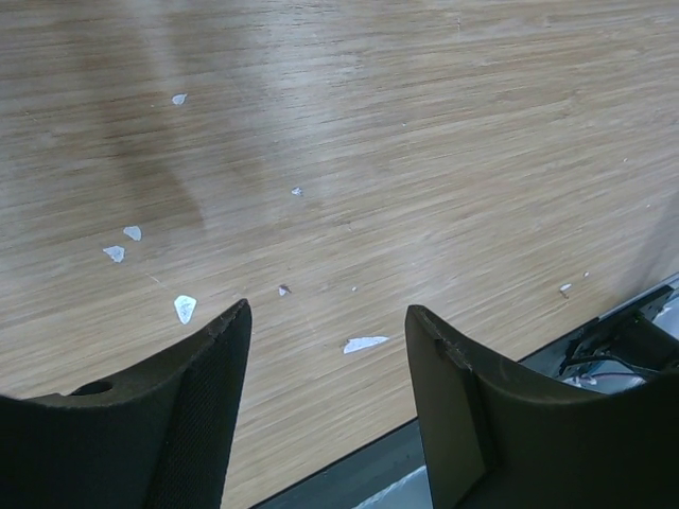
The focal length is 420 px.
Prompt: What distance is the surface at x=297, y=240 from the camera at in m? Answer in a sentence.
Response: The range from the camera to the surface at x=297, y=240 is 0.194 metres.

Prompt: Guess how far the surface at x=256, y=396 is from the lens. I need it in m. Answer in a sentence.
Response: The surface at x=256, y=396 has a depth from the camera of 0.245 metres.

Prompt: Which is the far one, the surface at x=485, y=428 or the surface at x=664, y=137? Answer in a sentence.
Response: Between the surface at x=485, y=428 and the surface at x=664, y=137, the more distant from the lens is the surface at x=664, y=137.

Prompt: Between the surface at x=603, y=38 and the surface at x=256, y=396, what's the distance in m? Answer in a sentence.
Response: The surface at x=603, y=38 and the surface at x=256, y=396 are 0.276 metres apart.

